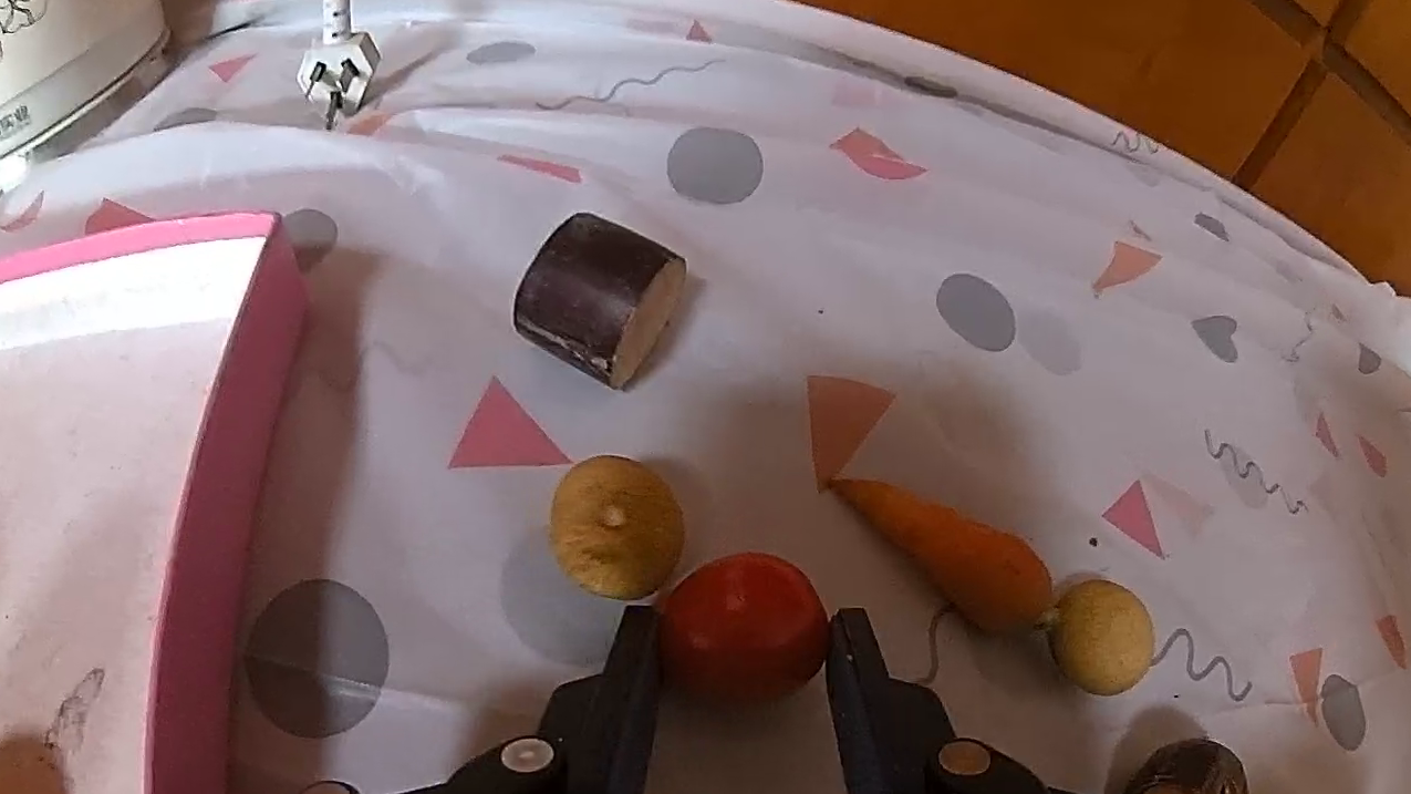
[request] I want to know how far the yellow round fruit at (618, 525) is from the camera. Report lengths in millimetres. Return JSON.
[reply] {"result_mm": 117}
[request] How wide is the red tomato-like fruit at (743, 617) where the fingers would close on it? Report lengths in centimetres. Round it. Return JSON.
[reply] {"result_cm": 3}
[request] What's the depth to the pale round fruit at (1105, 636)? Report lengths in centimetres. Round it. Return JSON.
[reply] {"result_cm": 14}
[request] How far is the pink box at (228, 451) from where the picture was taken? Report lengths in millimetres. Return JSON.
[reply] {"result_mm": 101}
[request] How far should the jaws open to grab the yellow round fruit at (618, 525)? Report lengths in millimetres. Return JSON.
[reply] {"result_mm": 26}
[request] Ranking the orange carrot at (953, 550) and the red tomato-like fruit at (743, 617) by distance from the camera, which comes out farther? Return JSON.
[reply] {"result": "orange carrot"}
